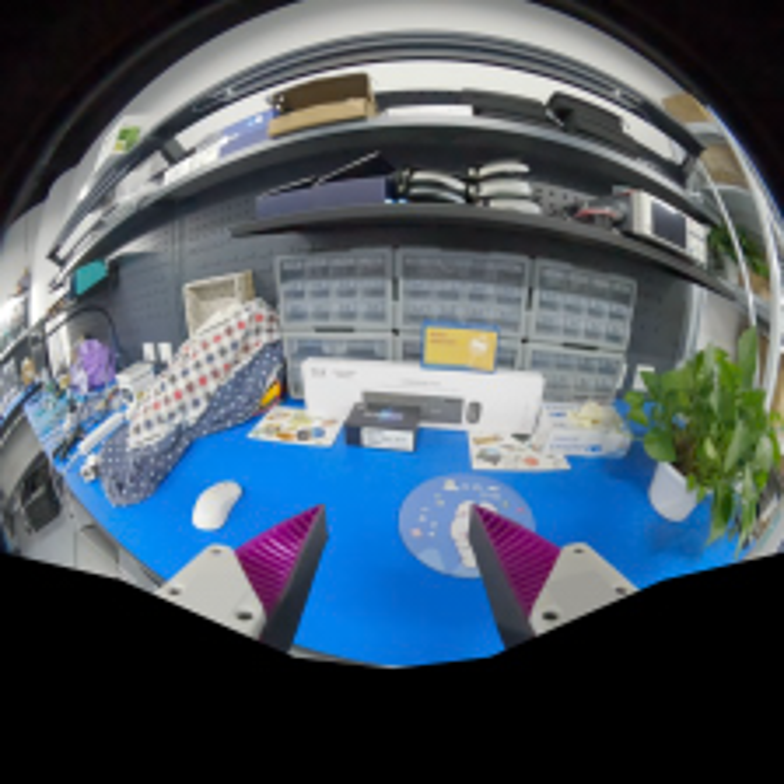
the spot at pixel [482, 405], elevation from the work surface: 6.7 centimeters
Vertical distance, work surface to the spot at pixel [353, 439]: 1.7 centimeters
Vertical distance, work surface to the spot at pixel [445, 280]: 31.6 centimeters
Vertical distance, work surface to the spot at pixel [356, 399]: 5.9 centimeters
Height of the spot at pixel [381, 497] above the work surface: 0.0 centimeters
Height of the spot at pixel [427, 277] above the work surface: 32.1 centimeters
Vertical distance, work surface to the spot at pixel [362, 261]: 35.4 centimeters
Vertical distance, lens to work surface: 37.2 centimeters
